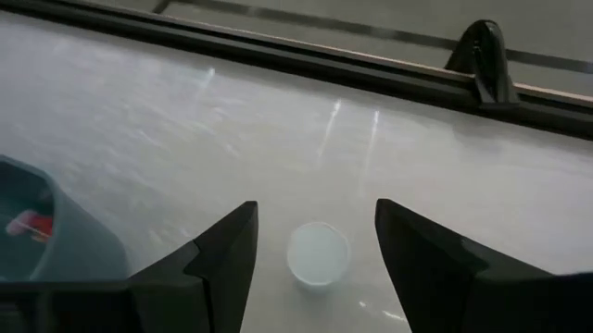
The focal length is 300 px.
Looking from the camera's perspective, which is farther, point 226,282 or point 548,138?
point 548,138

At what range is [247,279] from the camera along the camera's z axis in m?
0.089

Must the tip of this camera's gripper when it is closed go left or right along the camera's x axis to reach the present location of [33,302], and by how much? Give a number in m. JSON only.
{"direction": "left", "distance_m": 0.041}

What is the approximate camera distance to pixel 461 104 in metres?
0.217

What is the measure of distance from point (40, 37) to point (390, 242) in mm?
399

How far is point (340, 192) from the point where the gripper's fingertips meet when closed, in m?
0.094

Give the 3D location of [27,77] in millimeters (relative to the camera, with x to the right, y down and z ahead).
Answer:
(-254, -84, 284)

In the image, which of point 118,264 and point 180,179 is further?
point 180,179

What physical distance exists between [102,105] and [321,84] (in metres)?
0.189

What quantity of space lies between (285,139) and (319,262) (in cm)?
9.2

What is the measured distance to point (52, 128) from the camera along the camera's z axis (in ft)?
0.824

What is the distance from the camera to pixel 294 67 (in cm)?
25.4

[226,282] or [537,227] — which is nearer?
[226,282]

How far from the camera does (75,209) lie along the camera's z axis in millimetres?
132

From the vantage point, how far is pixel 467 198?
0.626 feet

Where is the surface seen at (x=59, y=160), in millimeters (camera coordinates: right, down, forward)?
(-184, -4, 234)

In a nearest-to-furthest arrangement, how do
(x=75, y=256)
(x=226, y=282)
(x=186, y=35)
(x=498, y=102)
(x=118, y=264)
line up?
1. (x=226, y=282)
2. (x=75, y=256)
3. (x=118, y=264)
4. (x=498, y=102)
5. (x=186, y=35)

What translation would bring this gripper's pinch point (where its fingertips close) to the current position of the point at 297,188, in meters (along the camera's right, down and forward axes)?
(-0.008, -0.003, 0.096)

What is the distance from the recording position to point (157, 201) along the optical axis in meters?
0.210

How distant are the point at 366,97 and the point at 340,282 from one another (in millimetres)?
139

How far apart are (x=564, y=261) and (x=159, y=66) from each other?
32.9 cm

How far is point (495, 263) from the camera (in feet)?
0.204

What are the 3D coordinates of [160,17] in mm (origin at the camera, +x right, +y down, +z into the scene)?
(-128, -143, 288)

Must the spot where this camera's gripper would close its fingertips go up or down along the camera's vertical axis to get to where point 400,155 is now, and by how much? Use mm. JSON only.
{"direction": "up", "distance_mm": 25}

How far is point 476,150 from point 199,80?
8.83 inches

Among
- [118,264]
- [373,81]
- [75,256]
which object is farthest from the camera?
[373,81]

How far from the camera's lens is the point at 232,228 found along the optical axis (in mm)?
81
